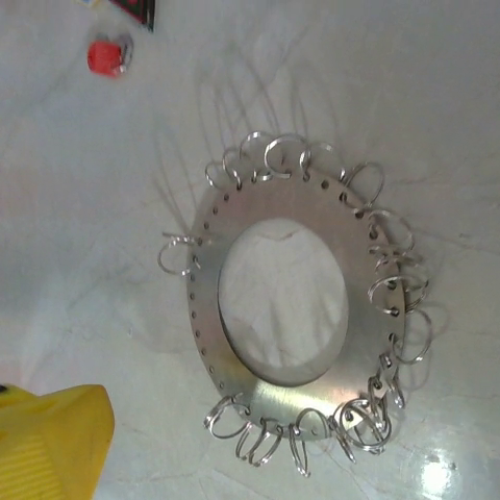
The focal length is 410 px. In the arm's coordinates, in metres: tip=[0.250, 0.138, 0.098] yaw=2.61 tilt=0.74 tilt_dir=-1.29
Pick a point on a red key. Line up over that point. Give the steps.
Red key: pixel (107, 56)
Spot straight below the gripper: (434, 340)
Error right in the picture ~ -0.227 m
Error up in the picture ~ 0.181 m
Picture right, in the arm's axes = (cos(yaw), sin(yaw)) = (cos(2.61), sin(2.61)) = (-0.862, 0.507)
Picture up, in the arm's axes = (-sin(yaw), cos(yaw)) = (-0.507, -0.862)
Move = error right * picture right + error up * picture up = -0.227 * (-0.862, 0.507) + 0.181 * (-0.507, -0.862) = (0.104, -0.271) m
New position = tip + move = (0.250, 0.138) + (0.104, -0.271) = (0.354, -0.133) m
Distance to move = sqrt(0.104**2 + (-0.271)**2) = 0.290 m
Lined up to begin with (within 0.02 m)? 0.290 >= 0.02, so no
